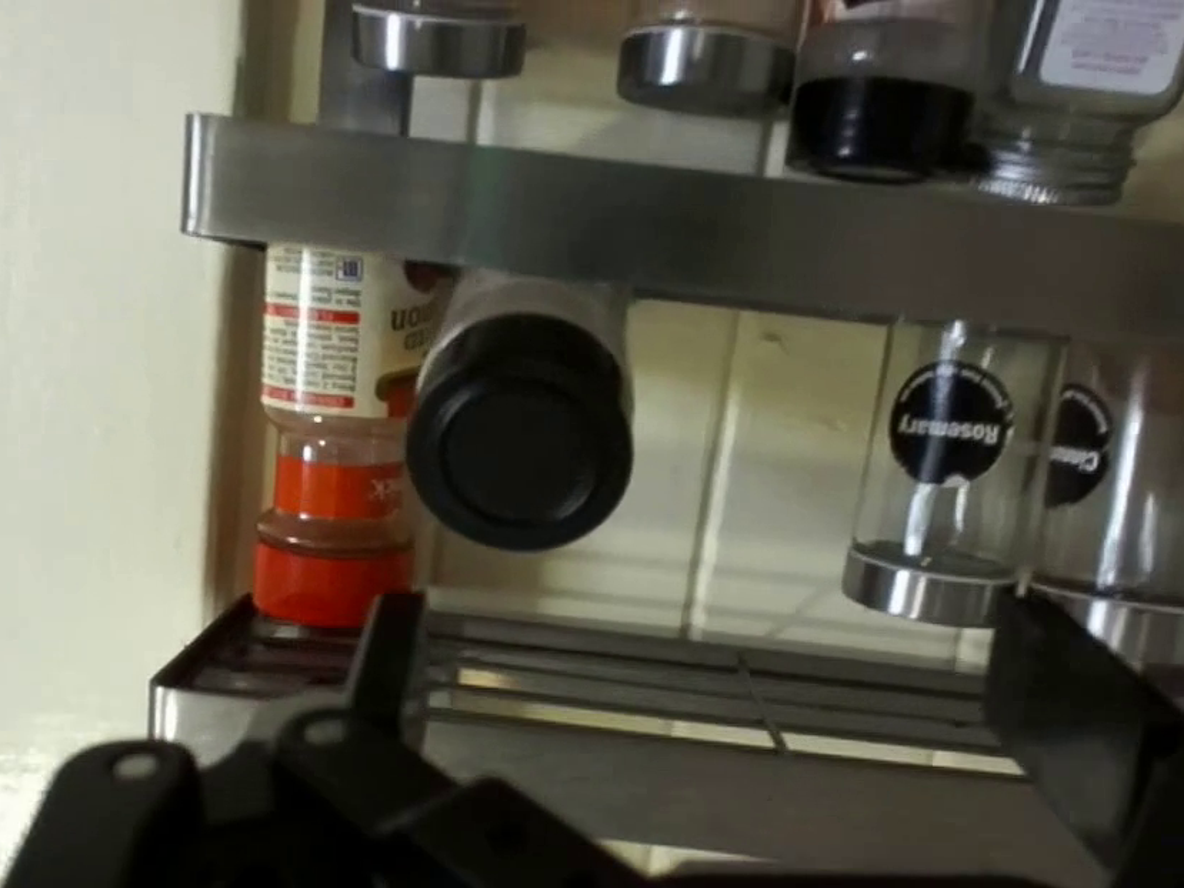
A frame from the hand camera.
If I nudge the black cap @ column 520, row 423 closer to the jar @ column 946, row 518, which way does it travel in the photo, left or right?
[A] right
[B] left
[A] right

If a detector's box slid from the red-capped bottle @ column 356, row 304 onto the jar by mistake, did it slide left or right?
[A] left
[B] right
[B] right

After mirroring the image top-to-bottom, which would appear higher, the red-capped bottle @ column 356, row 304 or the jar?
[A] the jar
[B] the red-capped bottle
[A] the jar

